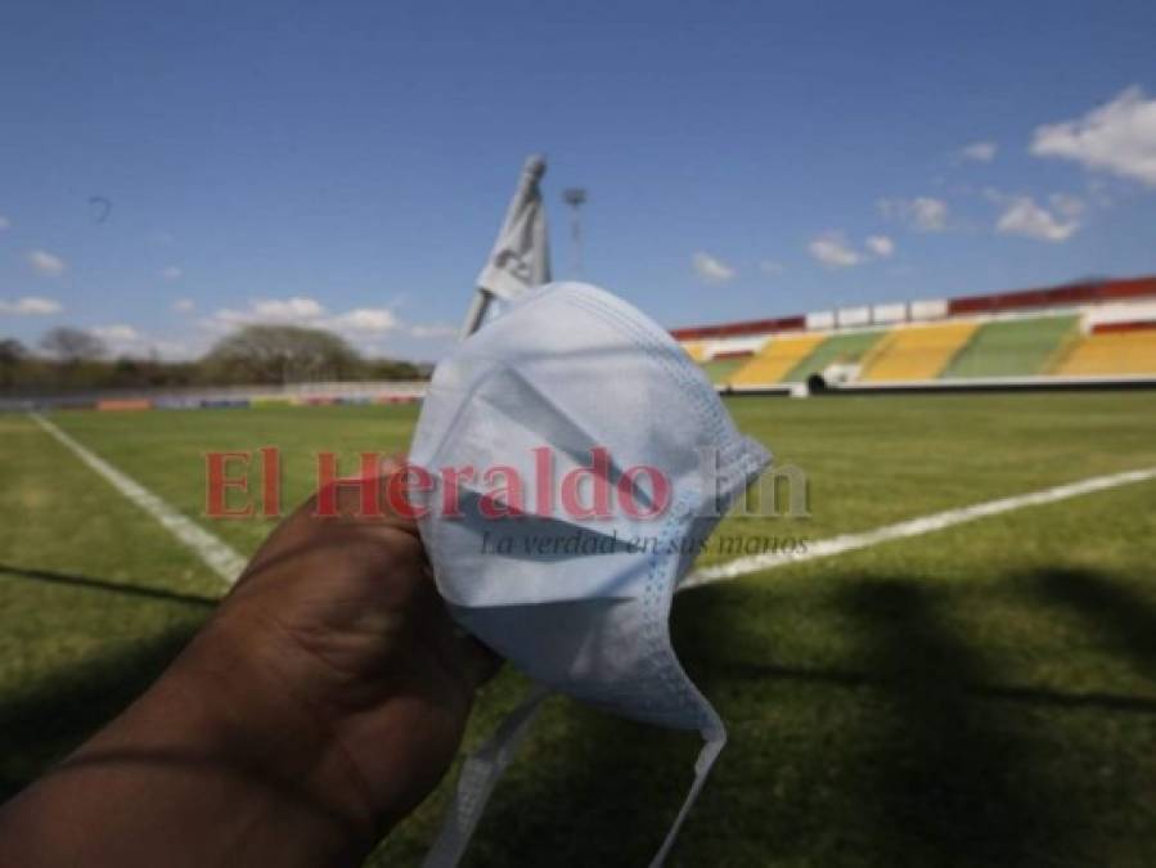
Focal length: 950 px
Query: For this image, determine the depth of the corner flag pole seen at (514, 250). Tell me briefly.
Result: The camera is separated from the corner flag pole seen at (514, 250) by 2.70 m.
